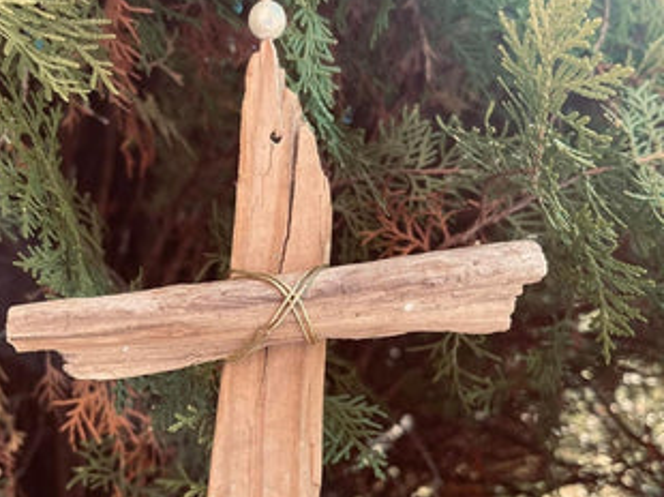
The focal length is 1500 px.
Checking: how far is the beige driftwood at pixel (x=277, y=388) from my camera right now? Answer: 16.6 inches
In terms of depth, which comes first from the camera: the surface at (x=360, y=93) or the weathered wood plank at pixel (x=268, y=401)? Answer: The weathered wood plank at pixel (x=268, y=401)
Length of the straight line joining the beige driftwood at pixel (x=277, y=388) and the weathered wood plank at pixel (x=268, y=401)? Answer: 0.2 inches
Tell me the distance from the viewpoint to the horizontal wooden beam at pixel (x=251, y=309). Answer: 16.2 inches
